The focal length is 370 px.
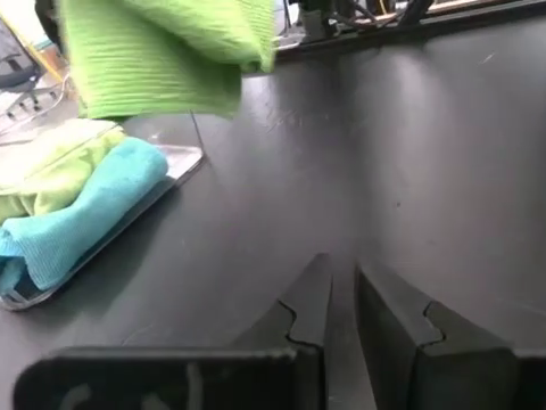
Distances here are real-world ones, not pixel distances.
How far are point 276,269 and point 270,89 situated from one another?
0.366m

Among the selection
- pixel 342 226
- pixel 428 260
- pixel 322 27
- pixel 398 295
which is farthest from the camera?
pixel 322 27

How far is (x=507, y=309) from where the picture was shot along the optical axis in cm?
18.6

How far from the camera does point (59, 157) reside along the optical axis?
1.127 feet

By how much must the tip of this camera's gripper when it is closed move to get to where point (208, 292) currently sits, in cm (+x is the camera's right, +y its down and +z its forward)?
(-6.5, 4.1, 15.4)

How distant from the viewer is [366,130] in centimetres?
38.1

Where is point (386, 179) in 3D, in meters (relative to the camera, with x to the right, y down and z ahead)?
(0.097, -0.022, 0.307)

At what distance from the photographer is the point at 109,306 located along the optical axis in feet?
0.919

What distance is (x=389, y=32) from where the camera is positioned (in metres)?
0.556

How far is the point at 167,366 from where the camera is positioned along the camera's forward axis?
3.6 cm

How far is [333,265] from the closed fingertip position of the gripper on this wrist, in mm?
143

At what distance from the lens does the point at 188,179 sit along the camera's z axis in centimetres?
40.1

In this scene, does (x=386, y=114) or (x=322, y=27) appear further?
(x=322, y=27)

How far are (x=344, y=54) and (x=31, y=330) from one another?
0.547 meters

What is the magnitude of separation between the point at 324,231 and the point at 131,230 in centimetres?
18.5

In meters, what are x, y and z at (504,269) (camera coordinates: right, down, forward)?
(0.138, 0.038, 0.206)

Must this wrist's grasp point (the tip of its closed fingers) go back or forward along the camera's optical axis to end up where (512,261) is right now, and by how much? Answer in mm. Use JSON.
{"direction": "forward", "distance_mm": 101}

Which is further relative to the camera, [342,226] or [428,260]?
[342,226]

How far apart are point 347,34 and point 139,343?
54.7cm

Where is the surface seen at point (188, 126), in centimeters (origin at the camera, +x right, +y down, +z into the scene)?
(-11.5, -10.7, 52.2)

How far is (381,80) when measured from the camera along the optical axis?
1.541 feet

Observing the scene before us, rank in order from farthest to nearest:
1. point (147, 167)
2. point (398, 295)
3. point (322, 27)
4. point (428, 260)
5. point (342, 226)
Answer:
point (322, 27) → point (147, 167) → point (342, 226) → point (428, 260) → point (398, 295)

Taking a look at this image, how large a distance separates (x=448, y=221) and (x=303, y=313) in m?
0.217

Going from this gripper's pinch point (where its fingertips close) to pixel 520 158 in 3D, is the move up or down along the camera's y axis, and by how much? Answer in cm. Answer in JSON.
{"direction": "up", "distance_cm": 5.8}

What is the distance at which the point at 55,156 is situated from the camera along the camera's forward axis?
0.342 m

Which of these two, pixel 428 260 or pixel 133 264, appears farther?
pixel 133 264

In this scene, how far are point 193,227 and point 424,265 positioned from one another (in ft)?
0.643
